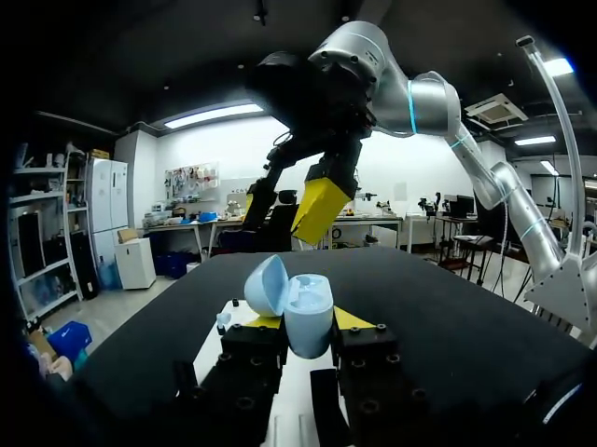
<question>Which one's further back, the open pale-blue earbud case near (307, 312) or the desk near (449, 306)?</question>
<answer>The desk</answer>
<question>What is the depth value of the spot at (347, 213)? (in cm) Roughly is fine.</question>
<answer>~259 cm</answer>
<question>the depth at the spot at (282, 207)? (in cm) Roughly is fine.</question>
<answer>~204 cm</answer>
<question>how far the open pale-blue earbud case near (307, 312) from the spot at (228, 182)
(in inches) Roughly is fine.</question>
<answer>~128 in</answer>
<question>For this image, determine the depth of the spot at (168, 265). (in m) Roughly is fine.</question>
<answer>~2.25 m</answer>
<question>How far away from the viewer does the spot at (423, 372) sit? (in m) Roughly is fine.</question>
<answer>~0.15 m</answer>
